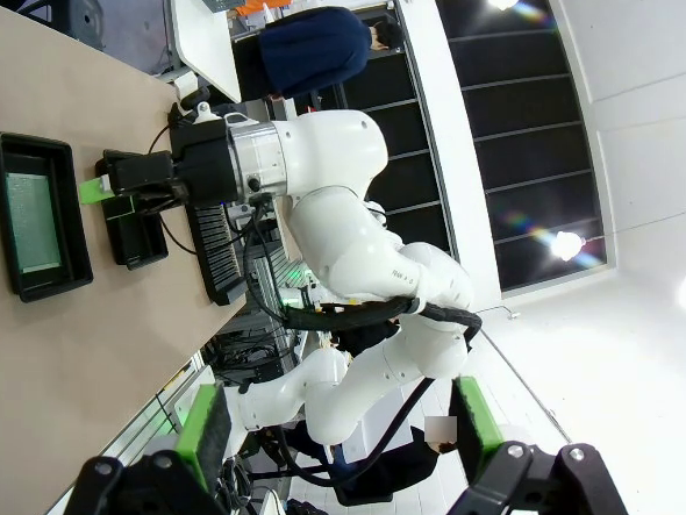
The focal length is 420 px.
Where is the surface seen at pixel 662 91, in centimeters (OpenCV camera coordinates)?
(379.2, -196.9, 366.3)

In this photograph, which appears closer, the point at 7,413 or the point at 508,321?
the point at 7,413

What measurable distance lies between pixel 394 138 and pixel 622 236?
3662 mm

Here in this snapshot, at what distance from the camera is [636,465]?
2.376 meters

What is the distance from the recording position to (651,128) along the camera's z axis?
4.065 m

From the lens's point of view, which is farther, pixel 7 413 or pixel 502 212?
pixel 502 212

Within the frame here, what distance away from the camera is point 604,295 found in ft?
16.378

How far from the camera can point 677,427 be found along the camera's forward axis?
2.481 metres

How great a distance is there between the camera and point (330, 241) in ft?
1.444

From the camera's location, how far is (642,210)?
15.200 ft

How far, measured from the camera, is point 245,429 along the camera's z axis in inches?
37.87

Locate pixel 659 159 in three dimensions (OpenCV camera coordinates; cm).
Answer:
(394.1, -121.1, 406.7)

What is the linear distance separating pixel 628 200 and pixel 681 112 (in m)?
1.681

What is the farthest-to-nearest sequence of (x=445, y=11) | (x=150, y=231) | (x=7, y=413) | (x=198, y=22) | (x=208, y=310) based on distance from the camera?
1. (x=445, y=11)
2. (x=198, y=22)
3. (x=208, y=310)
4. (x=150, y=231)
5. (x=7, y=413)

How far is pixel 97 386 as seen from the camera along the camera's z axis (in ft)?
1.548

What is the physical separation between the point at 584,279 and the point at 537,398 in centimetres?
280.0

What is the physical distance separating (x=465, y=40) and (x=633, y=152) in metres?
2.832

